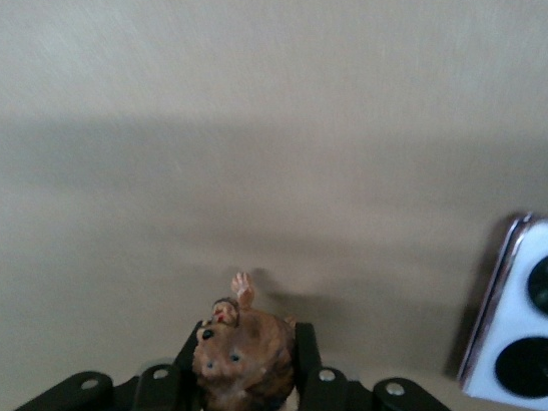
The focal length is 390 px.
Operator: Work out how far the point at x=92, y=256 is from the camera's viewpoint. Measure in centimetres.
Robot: 18.8 centimetres
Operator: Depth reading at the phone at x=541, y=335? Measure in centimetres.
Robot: 15.8 centimetres
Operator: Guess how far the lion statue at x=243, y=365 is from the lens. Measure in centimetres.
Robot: 10.9 centimetres
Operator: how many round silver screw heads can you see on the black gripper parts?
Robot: four
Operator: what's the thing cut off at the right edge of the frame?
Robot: It's part of a light-coloured phone, back side up with its camera lenses showing.
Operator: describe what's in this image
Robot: A black gripper at the bottom has a brown animal figurine with a small human figure on it between its fingers, over a plain beige surface with a phone partly in view on the right.
